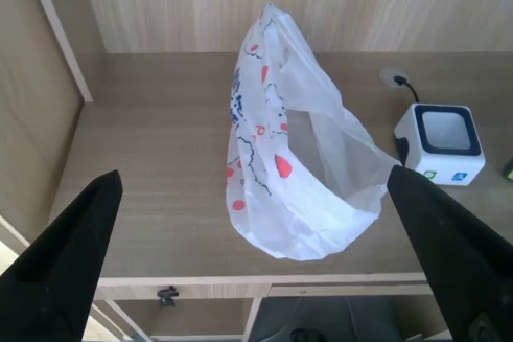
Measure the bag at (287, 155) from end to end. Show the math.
True span ≈ 28.2 cm
Endpoints: (233, 81), (350, 242)
Span in pixels = √((350 − 233)² + (242 − 81)²) = 199 px
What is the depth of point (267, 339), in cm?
108.8
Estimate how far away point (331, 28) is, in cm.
68.0
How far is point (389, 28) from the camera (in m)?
0.680
